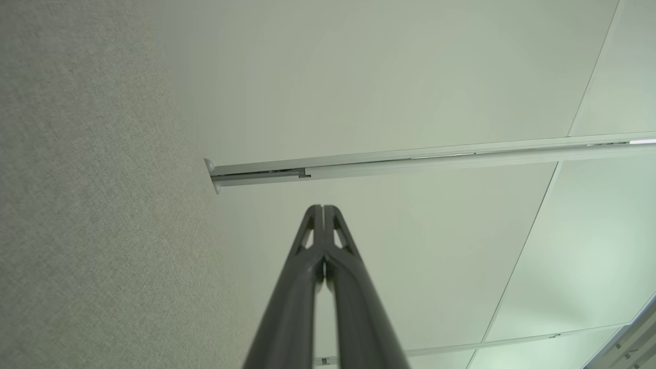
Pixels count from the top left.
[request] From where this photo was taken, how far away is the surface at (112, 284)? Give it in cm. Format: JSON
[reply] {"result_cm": 18.7}
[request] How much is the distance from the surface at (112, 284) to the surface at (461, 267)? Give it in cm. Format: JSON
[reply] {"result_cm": 109.1}
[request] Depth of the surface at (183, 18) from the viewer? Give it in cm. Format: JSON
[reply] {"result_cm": 56.9}
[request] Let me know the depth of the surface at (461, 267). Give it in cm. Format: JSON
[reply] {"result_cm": 100.6}
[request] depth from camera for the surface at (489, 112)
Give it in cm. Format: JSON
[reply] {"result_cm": 71.5}
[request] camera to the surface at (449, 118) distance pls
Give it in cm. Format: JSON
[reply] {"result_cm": 72.0}
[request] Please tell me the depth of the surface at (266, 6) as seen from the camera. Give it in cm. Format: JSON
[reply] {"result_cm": 57.3}
